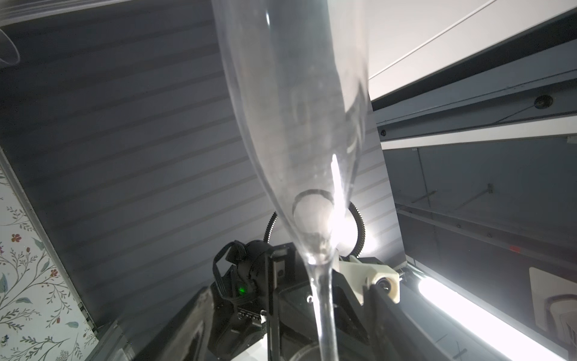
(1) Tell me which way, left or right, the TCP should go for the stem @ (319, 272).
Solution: Right
